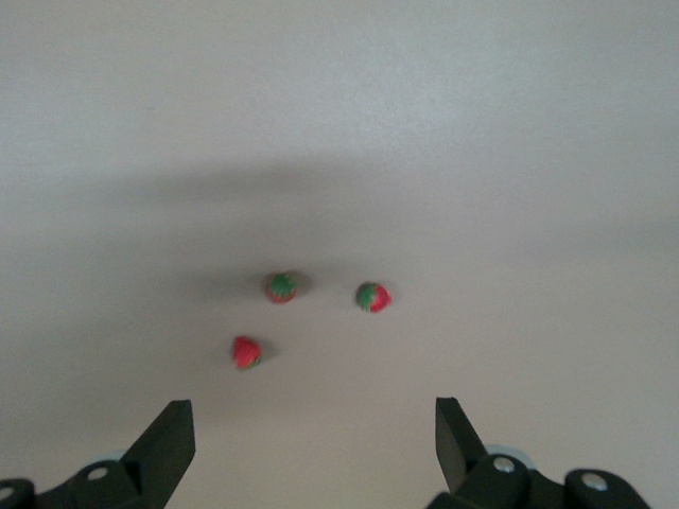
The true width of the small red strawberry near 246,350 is 3.0 cm.
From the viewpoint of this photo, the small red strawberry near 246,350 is 44.8 cm away.
